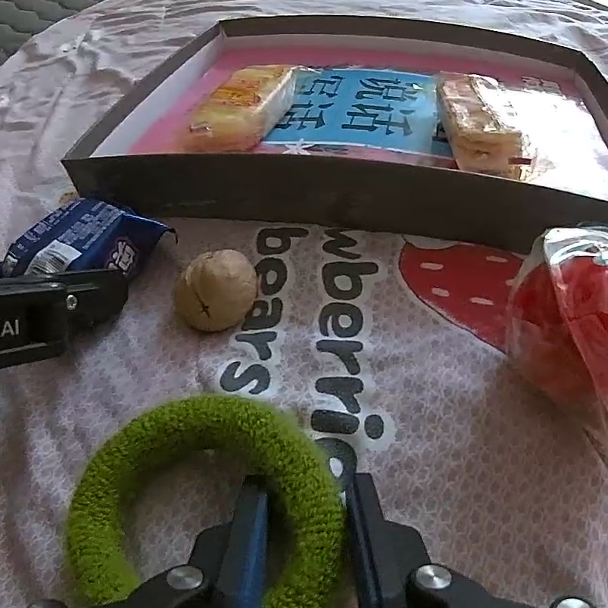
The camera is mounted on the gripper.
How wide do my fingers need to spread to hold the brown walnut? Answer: Approx. 1.3 in.
